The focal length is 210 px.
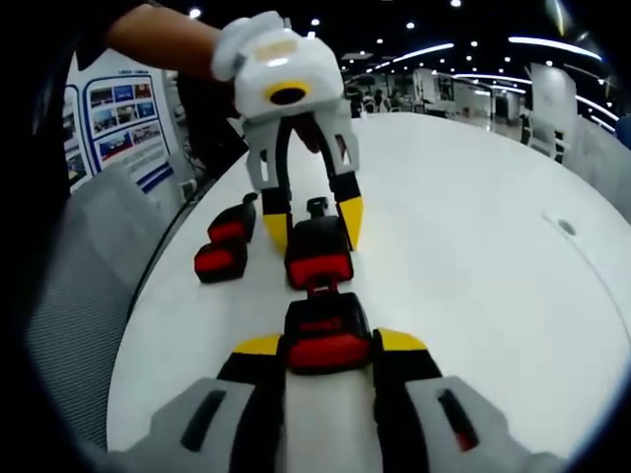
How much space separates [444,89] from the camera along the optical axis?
3.830 meters

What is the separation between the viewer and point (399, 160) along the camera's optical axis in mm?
381

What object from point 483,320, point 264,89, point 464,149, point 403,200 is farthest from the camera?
point 464,149

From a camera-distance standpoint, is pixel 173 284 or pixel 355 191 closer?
pixel 355 191

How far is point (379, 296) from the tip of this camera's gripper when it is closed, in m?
0.050

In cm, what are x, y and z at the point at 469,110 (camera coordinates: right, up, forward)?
(389.0, 349.4, 365.1)

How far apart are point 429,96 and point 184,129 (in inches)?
228.20

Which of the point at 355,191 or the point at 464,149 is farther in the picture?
the point at 464,149

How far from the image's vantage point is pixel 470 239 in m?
0.175

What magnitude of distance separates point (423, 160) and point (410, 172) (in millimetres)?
87

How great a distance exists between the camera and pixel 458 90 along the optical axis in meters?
3.566

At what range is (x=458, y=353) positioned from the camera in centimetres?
9.9

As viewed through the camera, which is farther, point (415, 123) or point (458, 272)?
point (415, 123)

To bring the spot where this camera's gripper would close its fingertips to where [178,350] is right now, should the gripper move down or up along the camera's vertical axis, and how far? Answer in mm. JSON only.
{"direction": "down", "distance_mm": 30}

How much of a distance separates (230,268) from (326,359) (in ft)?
0.408

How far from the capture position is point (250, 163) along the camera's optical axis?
16.2 cm

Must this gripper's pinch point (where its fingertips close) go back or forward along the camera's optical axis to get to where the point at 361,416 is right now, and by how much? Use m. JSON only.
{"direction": "back", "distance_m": 0.041}

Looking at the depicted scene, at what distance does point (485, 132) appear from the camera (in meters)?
0.657

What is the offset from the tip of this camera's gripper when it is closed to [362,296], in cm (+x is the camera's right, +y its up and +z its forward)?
(2.6, 2.1, 2.7)

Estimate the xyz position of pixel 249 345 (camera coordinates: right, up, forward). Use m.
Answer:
(-0.035, -0.049, 0.087)

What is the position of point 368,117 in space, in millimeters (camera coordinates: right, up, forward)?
(276, 759, 1085)

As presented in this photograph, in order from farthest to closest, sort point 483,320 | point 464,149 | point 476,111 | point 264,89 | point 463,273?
point 476,111
point 464,149
point 463,273
point 483,320
point 264,89

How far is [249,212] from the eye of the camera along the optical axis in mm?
244

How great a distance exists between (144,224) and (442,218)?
434 mm

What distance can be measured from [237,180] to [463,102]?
246.71 inches

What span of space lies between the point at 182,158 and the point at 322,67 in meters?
2.257

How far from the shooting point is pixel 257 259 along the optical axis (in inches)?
8.20
